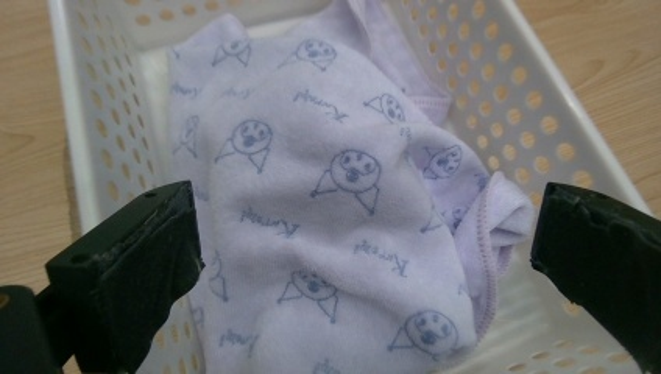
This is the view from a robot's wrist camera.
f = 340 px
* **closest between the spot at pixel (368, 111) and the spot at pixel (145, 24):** spot at pixel (368, 111)
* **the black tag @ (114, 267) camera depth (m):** No black tag in view.
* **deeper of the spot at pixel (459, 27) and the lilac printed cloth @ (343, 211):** spot at pixel (459, 27)
